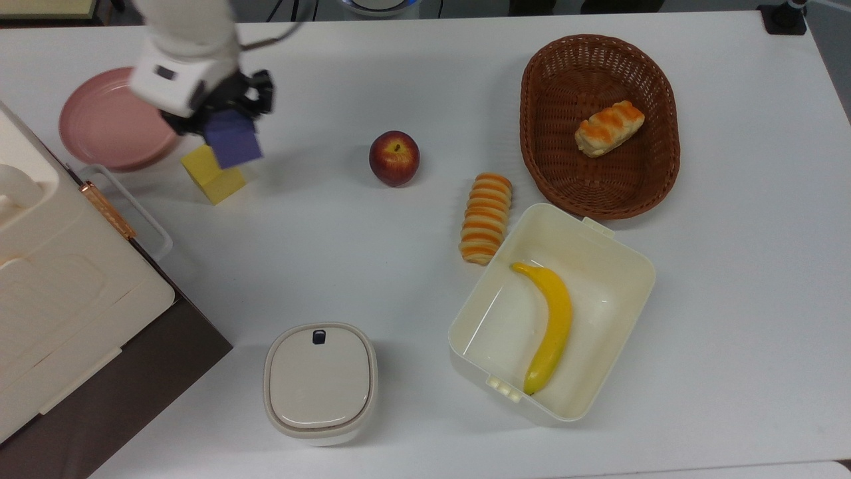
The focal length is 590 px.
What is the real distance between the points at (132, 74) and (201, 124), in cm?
15.7
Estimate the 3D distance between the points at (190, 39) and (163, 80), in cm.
5.5
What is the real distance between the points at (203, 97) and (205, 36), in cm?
10.4
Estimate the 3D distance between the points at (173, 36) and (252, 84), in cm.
16.5
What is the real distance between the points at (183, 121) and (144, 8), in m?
0.233
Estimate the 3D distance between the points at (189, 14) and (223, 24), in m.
0.051
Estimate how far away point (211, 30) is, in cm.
57.8
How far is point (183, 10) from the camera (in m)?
0.534
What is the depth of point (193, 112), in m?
0.746
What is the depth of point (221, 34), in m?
0.591
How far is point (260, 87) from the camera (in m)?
0.742
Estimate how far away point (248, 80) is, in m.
0.728
